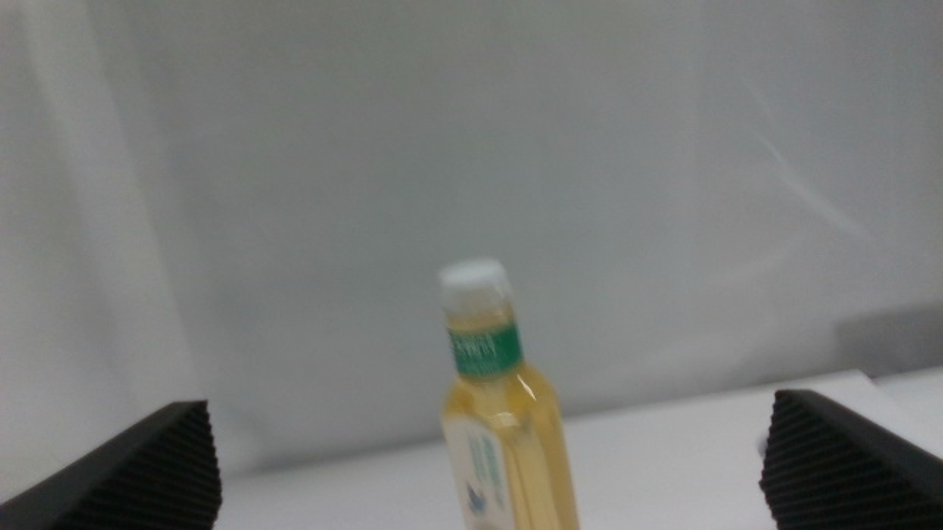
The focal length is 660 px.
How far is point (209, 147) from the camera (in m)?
0.552
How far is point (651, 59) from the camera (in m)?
0.541
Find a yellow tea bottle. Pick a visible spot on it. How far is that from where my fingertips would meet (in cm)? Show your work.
Where the fingertips would meet: at (502, 447), depth ≈ 11.9 cm
Yellow tea bottle: at (498, 412), depth ≈ 36.3 cm
Ahead = object depth - fingertip depth = 36.3 - 11.9 = 24.4 cm
Right of the fingertips ≈ 1.3 cm
Down from the fingertips ≈ 4.7 cm
Distance = √(ahead² + right² + down²) = √(24.4² + 1.3² + 4.7²) = 24.9 cm
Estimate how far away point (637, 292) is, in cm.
60.1
